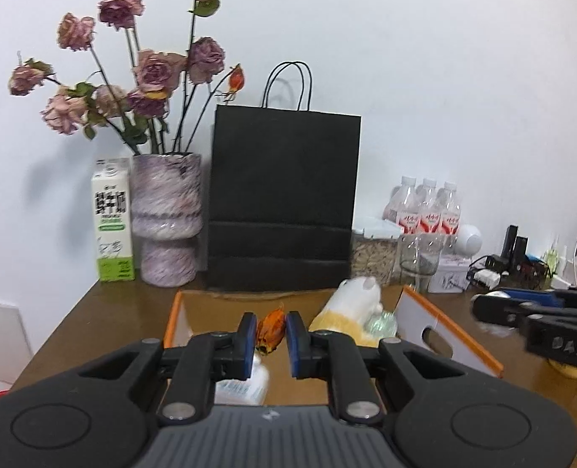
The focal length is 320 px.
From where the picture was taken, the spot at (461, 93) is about 0.64 m away.
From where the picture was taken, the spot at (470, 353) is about 0.30 m away.
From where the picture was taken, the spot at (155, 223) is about 0.50 m away.
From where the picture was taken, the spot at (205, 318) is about 0.40 m away.
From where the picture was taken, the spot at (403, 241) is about 0.60 m away.
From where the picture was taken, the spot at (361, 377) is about 0.07 m away.
